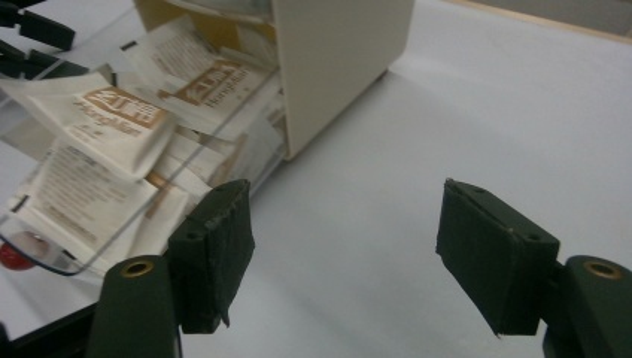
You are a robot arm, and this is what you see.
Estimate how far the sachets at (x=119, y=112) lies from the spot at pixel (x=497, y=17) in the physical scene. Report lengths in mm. 391 mm
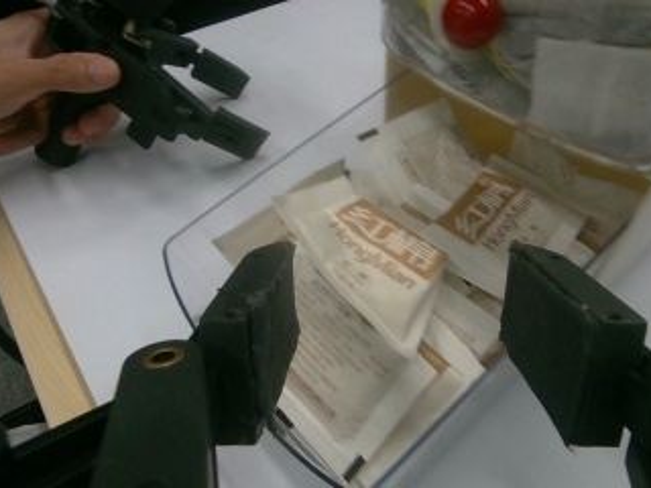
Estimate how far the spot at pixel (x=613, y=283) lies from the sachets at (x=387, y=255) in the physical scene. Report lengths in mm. 142 mm
